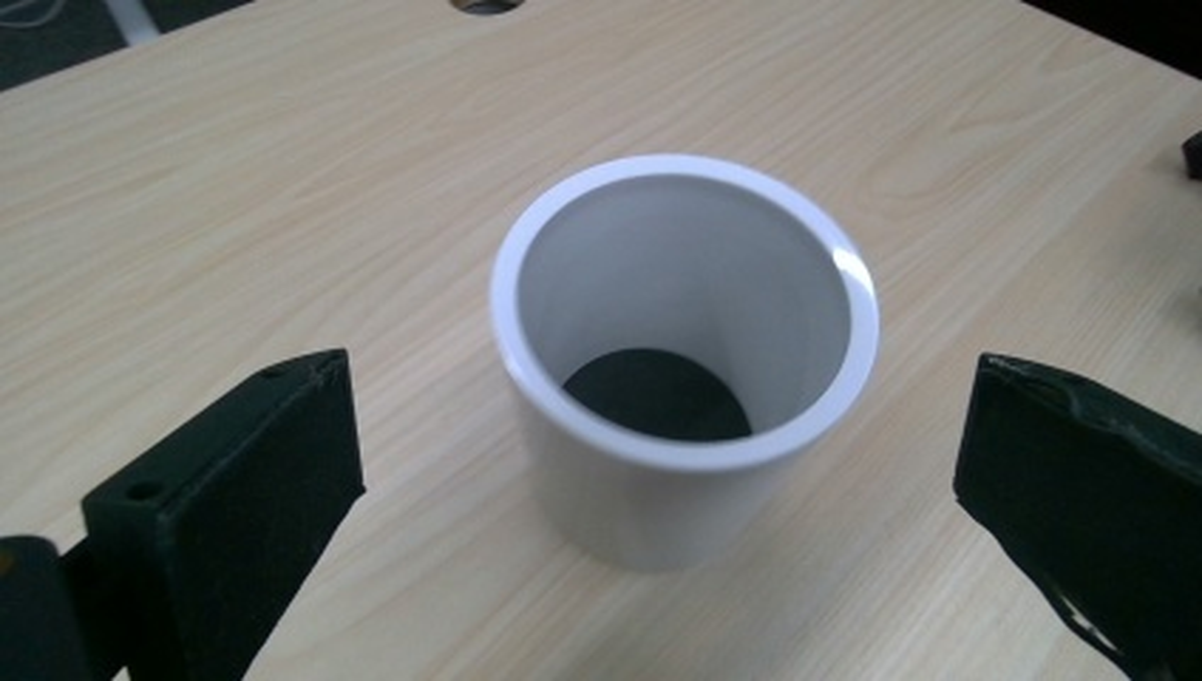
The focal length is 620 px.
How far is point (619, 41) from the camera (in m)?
0.354
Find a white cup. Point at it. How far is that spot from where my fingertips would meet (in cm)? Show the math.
Where the fingertips would meet: pixel (653, 381), depth ≈ 11.4 cm
White cup: pixel (673, 256), depth ≈ 17.7 cm
Ahead = object depth - fingertip depth = 17.7 - 11.4 = 6.3 cm
Right of the fingertips ≈ 1.1 cm
Down from the fingertips ≈ -3.2 cm
Distance = sqrt(ahead^2 + right^2 + down^2) = sqrt(6.3^2 + 1.1^2 + (-3.2)^2) = 7.2 cm
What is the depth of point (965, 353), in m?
0.243
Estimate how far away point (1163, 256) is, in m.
0.274
